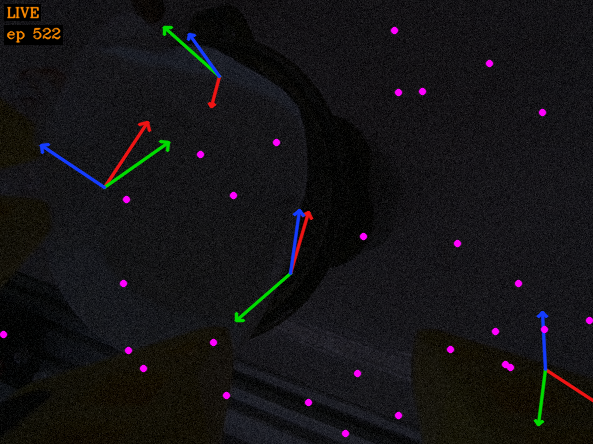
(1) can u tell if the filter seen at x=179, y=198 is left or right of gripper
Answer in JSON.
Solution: {"answer": "left"}
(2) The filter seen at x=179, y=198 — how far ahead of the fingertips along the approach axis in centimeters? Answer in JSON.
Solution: {"answer_cm": 7.7}
